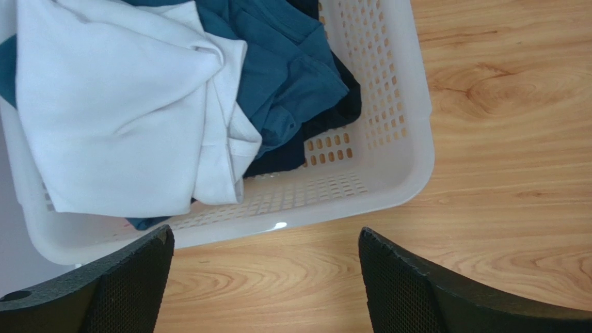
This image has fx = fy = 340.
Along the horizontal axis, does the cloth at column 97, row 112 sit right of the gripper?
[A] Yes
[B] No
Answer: [B]
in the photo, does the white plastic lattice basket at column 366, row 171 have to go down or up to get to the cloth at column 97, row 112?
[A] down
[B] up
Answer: [B]
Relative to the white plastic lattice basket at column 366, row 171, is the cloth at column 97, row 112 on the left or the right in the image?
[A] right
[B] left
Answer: [B]
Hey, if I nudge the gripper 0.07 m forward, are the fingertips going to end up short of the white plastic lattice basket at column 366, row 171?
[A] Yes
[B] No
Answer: [A]
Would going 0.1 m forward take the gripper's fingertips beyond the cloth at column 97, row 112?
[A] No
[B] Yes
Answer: [A]
